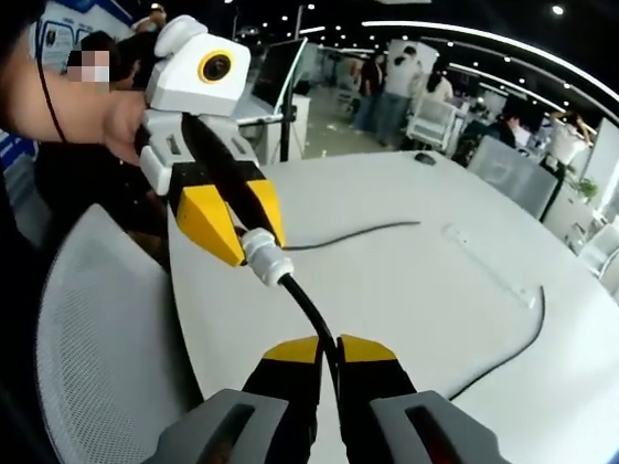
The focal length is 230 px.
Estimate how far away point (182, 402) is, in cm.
18.8
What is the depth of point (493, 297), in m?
0.36
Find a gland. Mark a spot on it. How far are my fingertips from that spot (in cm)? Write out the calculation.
Where the fingertips would meet: at (328, 330), depth ≈ 12.5 cm
Gland: at (264, 253), depth ≈ 11.2 cm
Ahead = object depth - fingertip depth = 11.2 - 12.5 = -1.3 cm
Right of the fingertips ≈ -3.2 cm
Down from the fingertips ≈ -4.7 cm
Distance = sqrt(ahead^2 + right^2 + down^2) = sqrt((-1.3)^2 + (-3.2)^2 + (-4.7)^2) = 5.8 cm
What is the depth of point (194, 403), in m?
0.20
